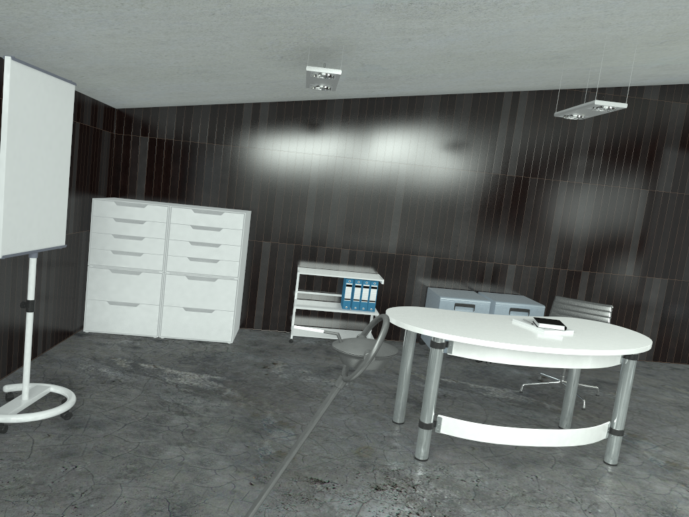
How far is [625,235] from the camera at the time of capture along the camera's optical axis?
6.03 m

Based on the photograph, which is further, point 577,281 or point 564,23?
point 577,281

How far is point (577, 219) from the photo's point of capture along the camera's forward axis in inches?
235

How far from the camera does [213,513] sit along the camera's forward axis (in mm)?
2586

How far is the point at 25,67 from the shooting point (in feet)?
9.63

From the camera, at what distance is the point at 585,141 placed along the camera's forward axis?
5.89 metres

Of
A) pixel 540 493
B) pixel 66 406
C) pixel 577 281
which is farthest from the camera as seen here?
pixel 577 281

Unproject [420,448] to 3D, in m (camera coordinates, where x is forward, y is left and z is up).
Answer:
(3.30, -0.42, -1.05)

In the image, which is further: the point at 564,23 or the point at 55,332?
the point at 55,332

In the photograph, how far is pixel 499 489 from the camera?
3069 mm

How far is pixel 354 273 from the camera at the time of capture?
576 cm

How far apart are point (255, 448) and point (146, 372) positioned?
143 cm

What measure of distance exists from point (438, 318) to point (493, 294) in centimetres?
252

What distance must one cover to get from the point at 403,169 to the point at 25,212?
357 cm

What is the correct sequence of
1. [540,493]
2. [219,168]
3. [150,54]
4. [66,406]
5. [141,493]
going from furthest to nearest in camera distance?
[219,168]
[150,54]
[66,406]
[540,493]
[141,493]

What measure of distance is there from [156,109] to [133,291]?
173cm

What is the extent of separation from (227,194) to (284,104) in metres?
1.01

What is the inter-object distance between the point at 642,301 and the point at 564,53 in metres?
3.12

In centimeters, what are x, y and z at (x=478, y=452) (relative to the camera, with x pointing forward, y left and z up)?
(351, -79, -114)

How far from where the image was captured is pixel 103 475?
2803mm

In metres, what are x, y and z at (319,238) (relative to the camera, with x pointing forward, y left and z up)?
(5.82, 0.24, 0.19)

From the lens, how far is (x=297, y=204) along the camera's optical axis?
5760 mm

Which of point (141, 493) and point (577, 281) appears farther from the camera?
point (577, 281)
